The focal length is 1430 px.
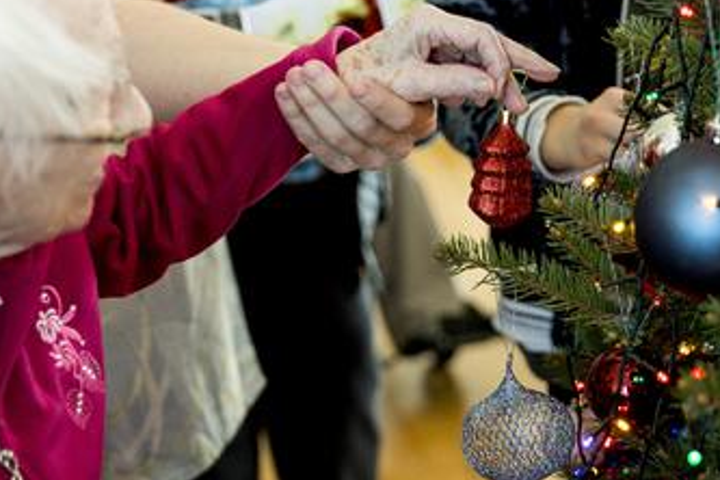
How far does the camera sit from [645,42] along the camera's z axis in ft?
3.44

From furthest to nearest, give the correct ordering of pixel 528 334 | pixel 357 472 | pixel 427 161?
1. pixel 427 161
2. pixel 357 472
3. pixel 528 334

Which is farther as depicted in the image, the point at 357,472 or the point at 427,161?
the point at 427,161

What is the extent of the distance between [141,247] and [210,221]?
6 cm

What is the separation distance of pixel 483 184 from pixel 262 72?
0.20 m

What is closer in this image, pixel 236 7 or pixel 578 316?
pixel 578 316

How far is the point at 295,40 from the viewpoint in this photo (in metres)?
1.85

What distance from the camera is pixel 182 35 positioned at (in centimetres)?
123

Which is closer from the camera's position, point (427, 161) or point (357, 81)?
point (357, 81)

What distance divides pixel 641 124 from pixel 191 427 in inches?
30.1

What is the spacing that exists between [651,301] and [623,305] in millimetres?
36

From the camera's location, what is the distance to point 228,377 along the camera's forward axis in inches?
68.0

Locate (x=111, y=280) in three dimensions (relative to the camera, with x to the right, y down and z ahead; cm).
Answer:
(-21, 3, 118)

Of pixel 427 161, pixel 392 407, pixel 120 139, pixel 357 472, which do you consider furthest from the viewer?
pixel 427 161

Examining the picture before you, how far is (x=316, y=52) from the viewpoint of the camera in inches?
43.9

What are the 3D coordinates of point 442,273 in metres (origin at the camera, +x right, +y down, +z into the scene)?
(0.18, 0.07, 3.16)

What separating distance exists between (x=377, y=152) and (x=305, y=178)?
3.07ft

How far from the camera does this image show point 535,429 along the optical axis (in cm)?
108

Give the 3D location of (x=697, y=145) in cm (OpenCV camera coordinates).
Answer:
(20, -6, 85)

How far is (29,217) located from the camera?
0.90m

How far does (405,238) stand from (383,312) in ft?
0.58

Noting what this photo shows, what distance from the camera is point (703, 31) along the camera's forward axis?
3.29 feet

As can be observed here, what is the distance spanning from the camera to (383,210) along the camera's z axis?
7.85 feet
